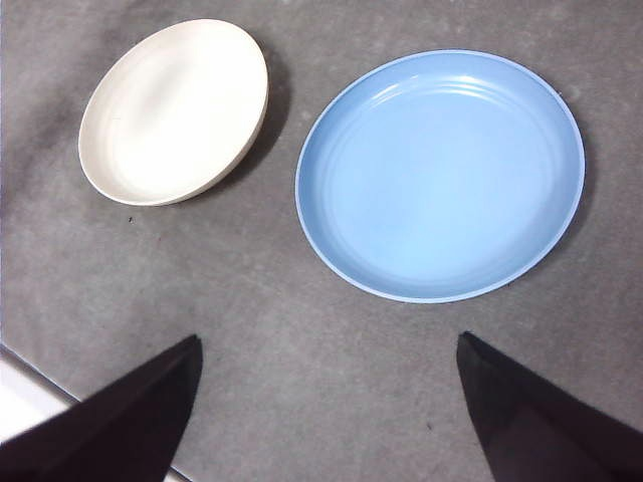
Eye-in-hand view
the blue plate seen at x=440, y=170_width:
198 mm
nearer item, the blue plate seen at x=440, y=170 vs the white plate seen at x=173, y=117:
the blue plate
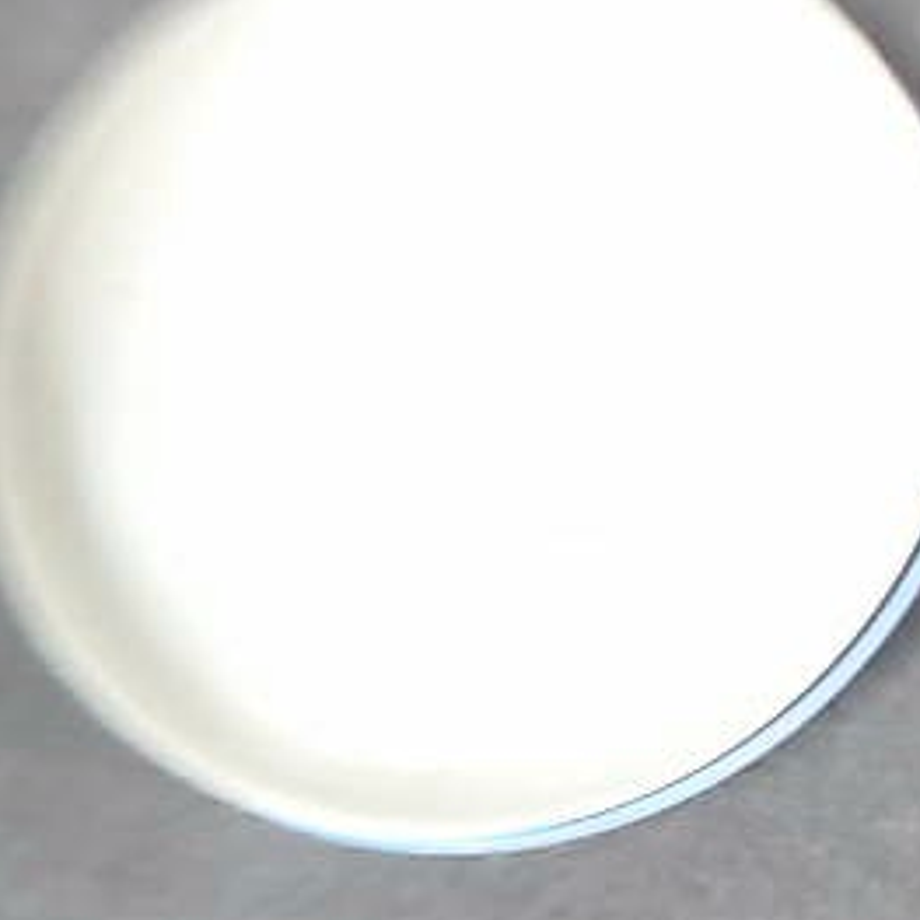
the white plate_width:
209 mm
